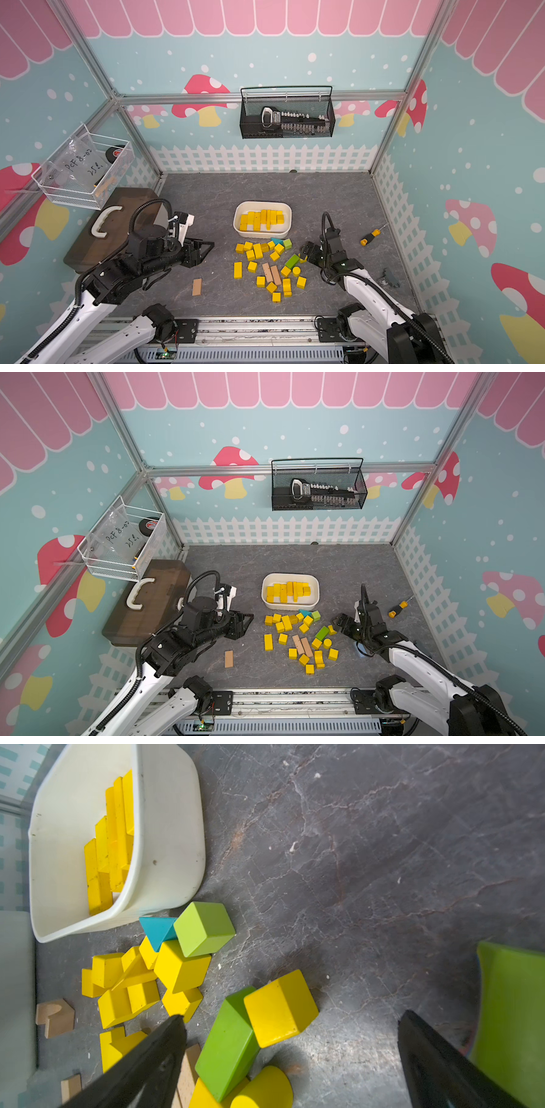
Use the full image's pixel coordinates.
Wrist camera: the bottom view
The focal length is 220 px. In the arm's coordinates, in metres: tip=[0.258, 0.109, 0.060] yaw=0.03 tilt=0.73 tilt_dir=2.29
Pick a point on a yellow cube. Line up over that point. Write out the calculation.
Yellow cube: pixel (280, 1007)
Going straight down, the gripper lands at: (331, 998)
Gap right in the image: about -0.019 m
Gap up in the image: about 0.001 m
Image right, in the arm's axes = (cos(yaw), sin(yaw)) = (cos(0.03), sin(0.03)) = (1.000, 0.030)
Image up, in the arm's axes = (-sin(yaw), cos(yaw)) = (-0.030, 1.000)
Move = gap right * image right + gap up * image up = -0.019 * (1.000, 0.030) + 0.001 * (-0.030, 1.000) = (-0.019, 0.000) m
Target = tip + move = (0.258, 0.109) + (-0.019, 0.000) = (0.239, 0.109) m
Distance to move = sqrt((-0.019)^2 + 0.000^2) = 0.019 m
Lined up to begin with (within 0.02 m)? 0.019 < 0.02, so yes
